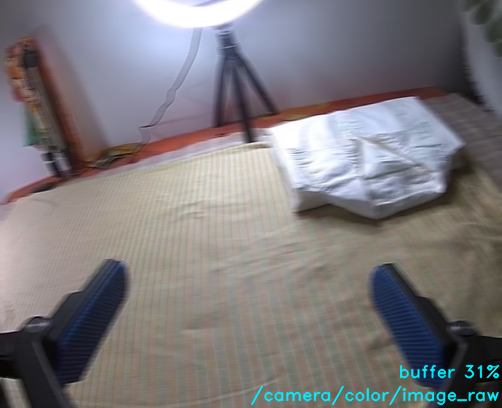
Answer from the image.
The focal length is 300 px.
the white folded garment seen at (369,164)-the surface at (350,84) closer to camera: the white folded garment seen at (369,164)
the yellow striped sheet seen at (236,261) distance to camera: 31.7cm
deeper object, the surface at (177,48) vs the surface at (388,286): the surface at (177,48)
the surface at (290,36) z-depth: 50.5cm
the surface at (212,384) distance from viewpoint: 21.5cm
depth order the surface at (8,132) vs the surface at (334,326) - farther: the surface at (8,132)
